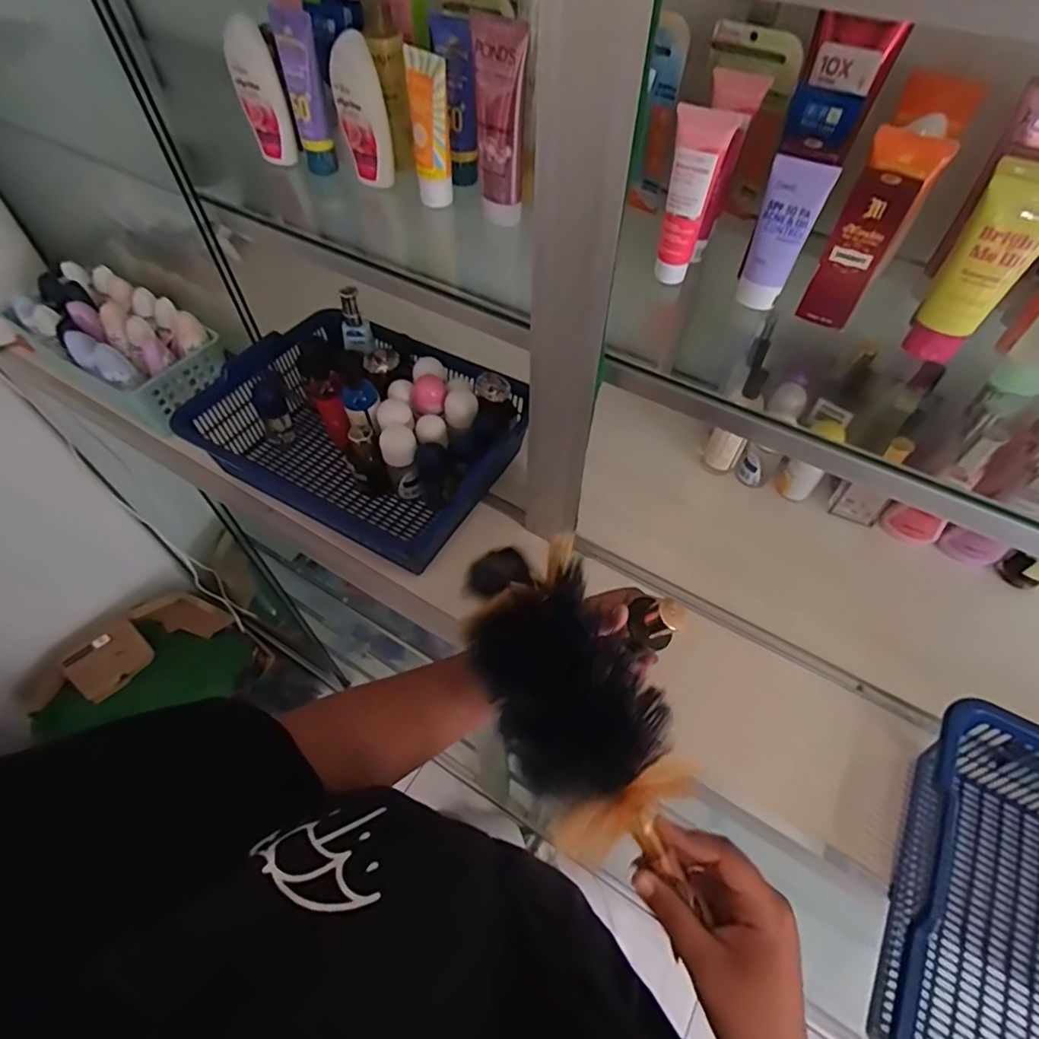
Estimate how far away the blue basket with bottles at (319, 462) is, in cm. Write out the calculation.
Opposite edges: (233, 356), (486, 495)
Real span: about 33.7 cm
Span in the image = sqrt((486 - 233)^2 + (495 - 356)^2) = 289 px
Focal length: about 560 px
Distance = focal length * real span / span in the image = 560 * 33.7 / 289 = 65.3 cm
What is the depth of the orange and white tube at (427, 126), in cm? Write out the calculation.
Opposite edges: (422, 48), (438, 209)
Real span: about 15.4 cm
Span in the image = sqrt((438 - 422)^2 + (209 - 48)^2) = 162 px
Distance = focal length * real span / span in the image = 560 * 15.4 / 162 = 53.2 cm
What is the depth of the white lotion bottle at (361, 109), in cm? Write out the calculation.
Opposite edges: (343, 30), (378, 189)
Real span: about 16.1 cm
Span in the image = sqrt((378 - 343)^2 + (189 - 30)^2) = 163 px
Distance = focal length * real span / span in the image = 560 * 16.1 / 163 = 55.3 cm
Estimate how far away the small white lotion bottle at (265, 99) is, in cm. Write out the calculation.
Opposite edges: (232, 14), (286, 167)
Real span: about 16.9 cm
Span in the image = sqrt((286 - 232)^2 + (167 - 14)^2) = 162 px
Distance = focal length * real span / span in the image = 560 * 16.9 / 162 = 58.4 cm
